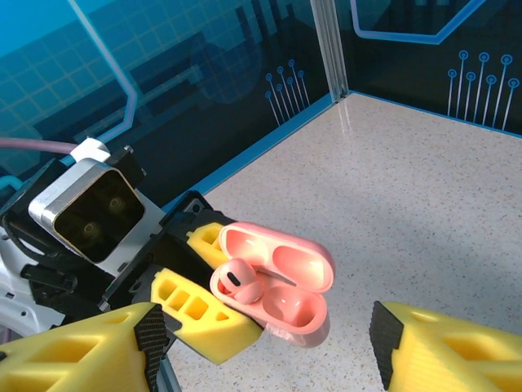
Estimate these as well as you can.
Query: Could you estimate how far the case at (294,310) is from the fingertips of the gripper?
(A) 5.4 cm (B) 7.6 cm (C) 3.9 cm
Result: (A) 5.4 cm
